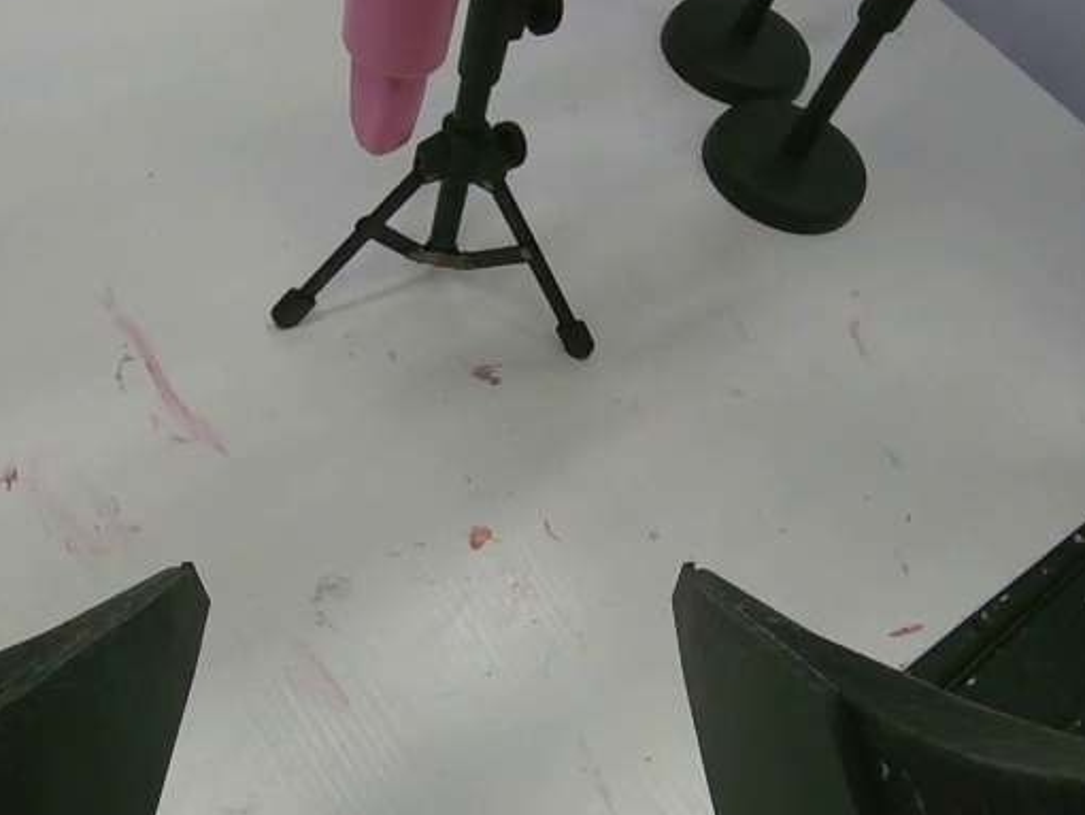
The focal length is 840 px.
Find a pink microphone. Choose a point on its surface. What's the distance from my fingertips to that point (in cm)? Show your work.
Where the fingertips would meet: at (437, 590), depth ~ 14.9 cm
Pink microphone: at (398, 5), depth ~ 23.0 cm
Forward = object depth - fingertip depth = 23.0 - 14.9 = 8.1 cm
Right of the fingertips ~ -1.4 cm
Down from the fingertips ~ -15.2 cm
Total distance = sqrt(forward**2 + right**2 + down**2) = sqrt(8.1**2 + (-1.4)**2 + (-15.2)**2) = 17.3 cm
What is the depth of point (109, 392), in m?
0.39
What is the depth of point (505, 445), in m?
0.41
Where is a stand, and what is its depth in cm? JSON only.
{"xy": [471, 154], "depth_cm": 38.0}
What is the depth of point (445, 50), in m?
0.25
